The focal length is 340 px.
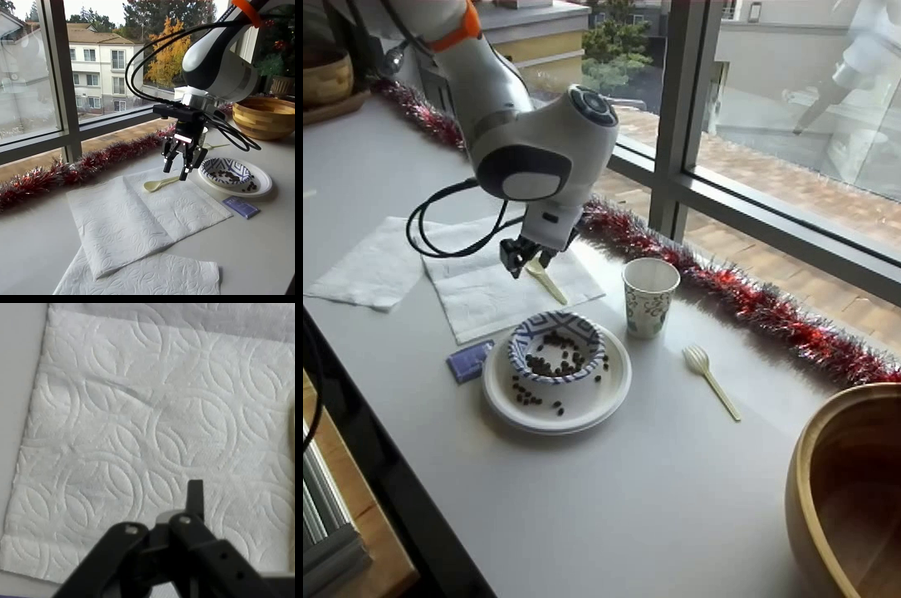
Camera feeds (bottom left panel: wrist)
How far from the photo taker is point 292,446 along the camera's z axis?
0.198 m

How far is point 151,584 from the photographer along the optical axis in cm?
11.8

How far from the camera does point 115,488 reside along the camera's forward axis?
0.726 feet

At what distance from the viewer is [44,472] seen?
0.765 ft

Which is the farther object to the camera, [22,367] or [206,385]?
[22,367]

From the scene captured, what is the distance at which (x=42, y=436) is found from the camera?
0.771 feet

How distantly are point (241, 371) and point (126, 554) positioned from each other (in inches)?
5.80

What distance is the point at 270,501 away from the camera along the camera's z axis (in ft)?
0.653

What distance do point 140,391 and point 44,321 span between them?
0.271 feet

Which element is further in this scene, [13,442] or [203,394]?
[13,442]

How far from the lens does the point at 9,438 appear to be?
24.3cm

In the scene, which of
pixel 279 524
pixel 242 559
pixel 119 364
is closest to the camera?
pixel 242 559

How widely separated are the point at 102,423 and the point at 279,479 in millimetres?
117

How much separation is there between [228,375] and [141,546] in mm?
136

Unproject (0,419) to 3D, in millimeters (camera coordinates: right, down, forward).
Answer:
(-96, -20, 245)

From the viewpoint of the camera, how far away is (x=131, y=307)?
0.227 meters

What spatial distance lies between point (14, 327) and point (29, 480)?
0.341 ft

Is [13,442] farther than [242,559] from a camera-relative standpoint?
Yes

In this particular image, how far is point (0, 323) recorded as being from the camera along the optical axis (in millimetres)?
251

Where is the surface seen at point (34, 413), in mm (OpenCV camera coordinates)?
(-72, -24, 237)

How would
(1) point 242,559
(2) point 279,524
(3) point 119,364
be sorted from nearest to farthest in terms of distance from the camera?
(1) point 242,559 → (2) point 279,524 → (3) point 119,364

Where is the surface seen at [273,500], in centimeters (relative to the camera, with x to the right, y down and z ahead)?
(7.7, 3.0, 19.9)

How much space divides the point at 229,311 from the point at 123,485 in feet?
0.423
